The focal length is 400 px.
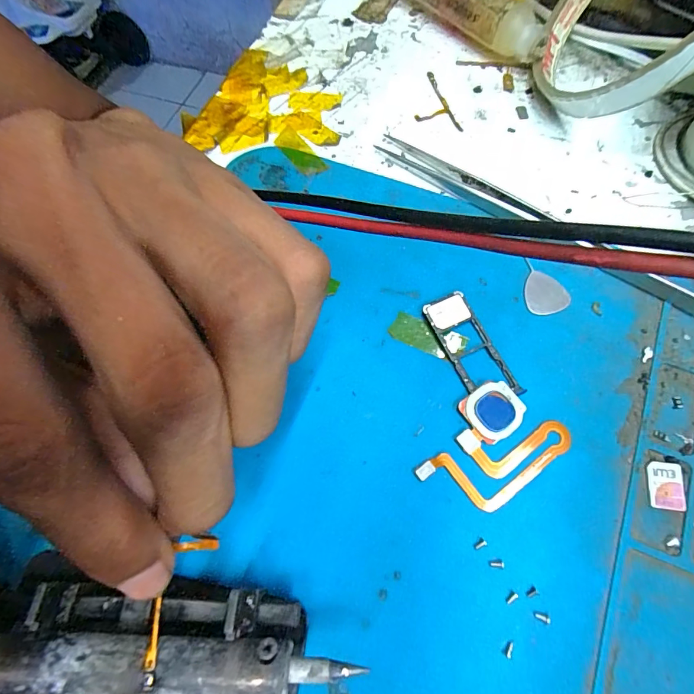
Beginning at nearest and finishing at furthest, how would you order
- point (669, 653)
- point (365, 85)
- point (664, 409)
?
point (669, 653) < point (664, 409) < point (365, 85)

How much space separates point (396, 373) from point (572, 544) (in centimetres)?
6.6

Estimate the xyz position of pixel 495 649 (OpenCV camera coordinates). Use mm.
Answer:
(37, 76, 101)

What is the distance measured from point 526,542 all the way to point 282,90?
19.7 centimetres

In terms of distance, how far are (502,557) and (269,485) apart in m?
0.07

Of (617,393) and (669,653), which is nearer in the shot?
(669,653)

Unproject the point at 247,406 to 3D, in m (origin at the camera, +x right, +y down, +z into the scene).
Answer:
(-0.017, 0.010, 0.071)

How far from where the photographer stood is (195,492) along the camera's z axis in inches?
2.81

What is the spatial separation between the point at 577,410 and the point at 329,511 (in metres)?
0.08

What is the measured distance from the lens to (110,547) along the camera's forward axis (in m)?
0.07

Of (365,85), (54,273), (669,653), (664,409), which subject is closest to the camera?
(54,273)

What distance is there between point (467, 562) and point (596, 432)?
5.4cm

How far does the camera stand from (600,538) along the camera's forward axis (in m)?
0.11

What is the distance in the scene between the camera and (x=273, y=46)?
7.59 inches

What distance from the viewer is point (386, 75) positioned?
7.07 inches

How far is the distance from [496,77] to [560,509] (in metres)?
0.17

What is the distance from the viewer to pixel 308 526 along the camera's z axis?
11.4 cm

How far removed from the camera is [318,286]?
0.09 metres

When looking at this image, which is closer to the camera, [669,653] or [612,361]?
[669,653]

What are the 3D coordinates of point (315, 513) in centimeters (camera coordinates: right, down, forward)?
(-0.9, 4.7, 11.5)

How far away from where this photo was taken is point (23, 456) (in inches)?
2.51

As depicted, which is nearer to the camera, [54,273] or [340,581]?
[54,273]

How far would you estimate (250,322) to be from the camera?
0.200 feet
